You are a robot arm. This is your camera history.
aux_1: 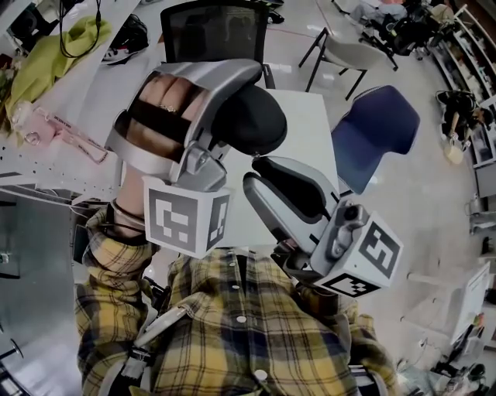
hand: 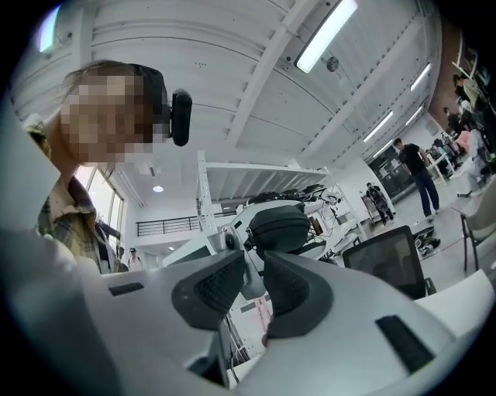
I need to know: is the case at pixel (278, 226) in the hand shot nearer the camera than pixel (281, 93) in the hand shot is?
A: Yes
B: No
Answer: A: Yes
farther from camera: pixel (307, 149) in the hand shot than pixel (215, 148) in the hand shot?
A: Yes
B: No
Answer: A: Yes
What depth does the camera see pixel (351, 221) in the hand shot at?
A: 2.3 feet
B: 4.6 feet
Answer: B: 4.6 feet
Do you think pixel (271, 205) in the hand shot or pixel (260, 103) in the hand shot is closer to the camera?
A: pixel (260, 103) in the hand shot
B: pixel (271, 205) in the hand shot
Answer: B: pixel (271, 205) in the hand shot
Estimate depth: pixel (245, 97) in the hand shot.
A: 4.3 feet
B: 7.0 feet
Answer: A: 4.3 feet
